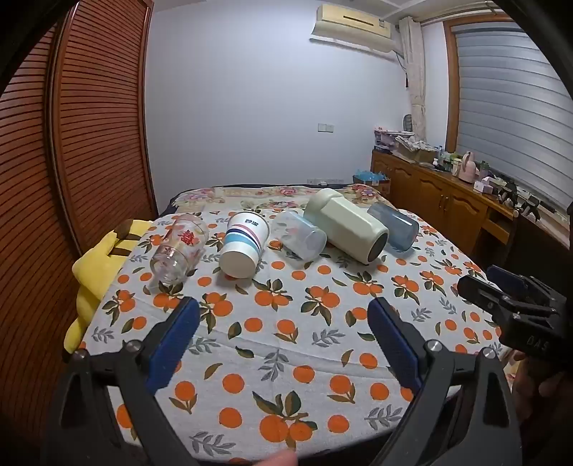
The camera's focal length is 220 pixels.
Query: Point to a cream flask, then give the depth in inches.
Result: (345, 224), 13.0 in
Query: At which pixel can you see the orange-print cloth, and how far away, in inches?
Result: (286, 344), 8.4 in
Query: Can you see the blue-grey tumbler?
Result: yes
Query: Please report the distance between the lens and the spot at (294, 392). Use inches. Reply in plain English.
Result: The spot at (294, 392) is at a depth of 6.5 in.
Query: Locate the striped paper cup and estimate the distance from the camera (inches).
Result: (243, 243), 11.2 in
